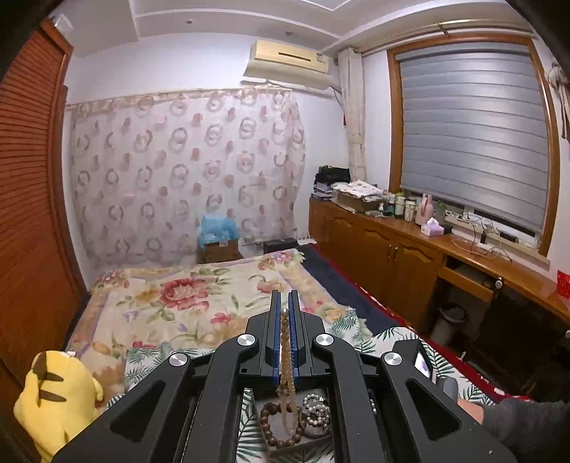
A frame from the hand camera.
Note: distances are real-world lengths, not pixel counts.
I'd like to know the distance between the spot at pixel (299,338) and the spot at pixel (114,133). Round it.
~2.1 meters
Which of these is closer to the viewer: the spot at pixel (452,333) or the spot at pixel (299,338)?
the spot at pixel (299,338)
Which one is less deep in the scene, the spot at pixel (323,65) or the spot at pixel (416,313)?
the spot at pixel (416,313)
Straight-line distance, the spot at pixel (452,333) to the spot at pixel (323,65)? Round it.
~2.6 meters
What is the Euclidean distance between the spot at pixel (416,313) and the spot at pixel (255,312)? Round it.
~1.1 meters
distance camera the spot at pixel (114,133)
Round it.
~1.3 meters
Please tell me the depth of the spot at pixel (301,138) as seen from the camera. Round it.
~2.0 meters
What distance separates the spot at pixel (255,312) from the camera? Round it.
~0.9 meters
